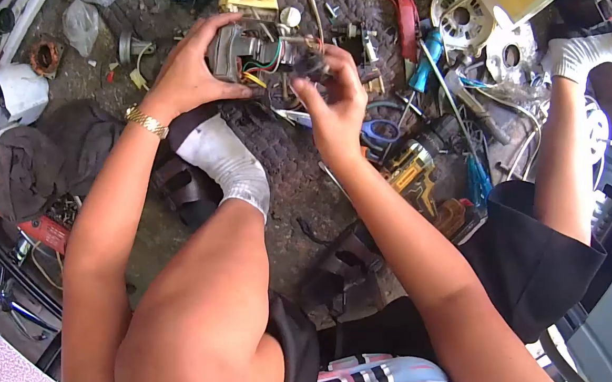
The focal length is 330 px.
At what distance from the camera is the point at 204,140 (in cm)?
46.2

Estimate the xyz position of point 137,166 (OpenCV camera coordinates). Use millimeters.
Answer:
(-186, -23, 324)

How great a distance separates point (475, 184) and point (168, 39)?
62.7 centimetres

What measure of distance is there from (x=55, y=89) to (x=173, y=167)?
32.9cm

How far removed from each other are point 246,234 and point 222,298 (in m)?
0.125

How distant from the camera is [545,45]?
470 millimetres

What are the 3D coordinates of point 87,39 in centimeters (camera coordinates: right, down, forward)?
(-38.3, -26.1, 43.3)

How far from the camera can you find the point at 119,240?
304 millimetres

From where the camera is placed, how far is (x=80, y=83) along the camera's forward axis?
1.614 feet

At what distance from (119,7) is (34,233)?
0.505 meters

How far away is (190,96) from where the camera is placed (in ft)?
1.156

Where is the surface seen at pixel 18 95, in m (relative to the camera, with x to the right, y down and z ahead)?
(-0.504, -0.154, 0.387)

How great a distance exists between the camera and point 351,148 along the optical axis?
358 millimetres

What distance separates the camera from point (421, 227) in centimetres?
35.5

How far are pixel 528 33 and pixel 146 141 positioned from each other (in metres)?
0.666

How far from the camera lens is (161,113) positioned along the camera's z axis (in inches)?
13.70

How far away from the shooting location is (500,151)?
57.9 centimetres

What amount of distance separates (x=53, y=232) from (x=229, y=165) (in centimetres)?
41.9
